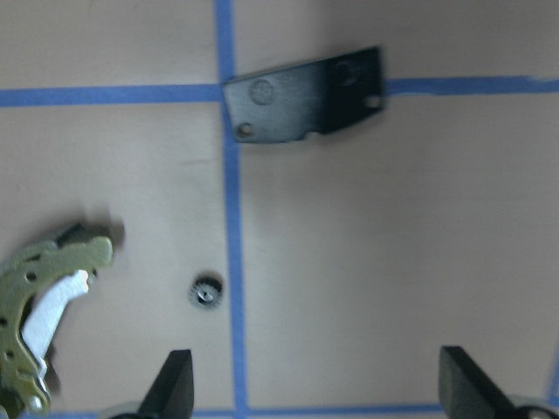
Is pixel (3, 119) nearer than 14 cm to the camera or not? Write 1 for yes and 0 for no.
0

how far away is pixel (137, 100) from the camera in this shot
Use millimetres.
Roughly 236 mm from the viewpoint.

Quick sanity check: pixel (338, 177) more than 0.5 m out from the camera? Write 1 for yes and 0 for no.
0

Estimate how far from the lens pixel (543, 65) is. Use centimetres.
Around 23.4 cm.

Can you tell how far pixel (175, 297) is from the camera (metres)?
Maybe 0.278 m.

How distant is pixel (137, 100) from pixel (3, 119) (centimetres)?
approx 8.0 cm

